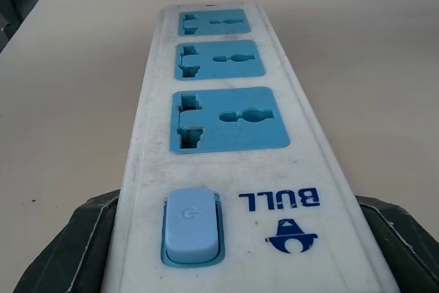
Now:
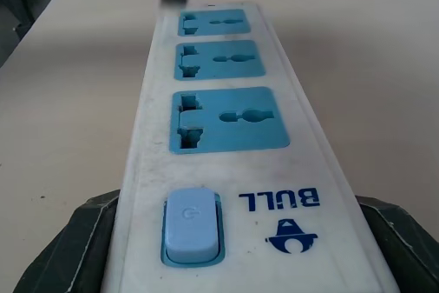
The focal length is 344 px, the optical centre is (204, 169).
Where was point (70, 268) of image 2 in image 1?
on the gripper
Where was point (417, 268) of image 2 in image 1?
on the gripper
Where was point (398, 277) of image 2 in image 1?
on the gripper
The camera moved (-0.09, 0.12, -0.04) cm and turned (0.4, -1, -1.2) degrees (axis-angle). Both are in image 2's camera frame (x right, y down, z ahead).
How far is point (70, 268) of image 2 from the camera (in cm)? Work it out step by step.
Same point in image 1: it moves with the camera, so can't triangulate
Depth by eye ~ 6.1 cm
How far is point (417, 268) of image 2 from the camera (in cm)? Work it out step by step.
Same point in image 1: it moves with the camera, so can't triangulate
Depth by eye ~ 6.2 cm
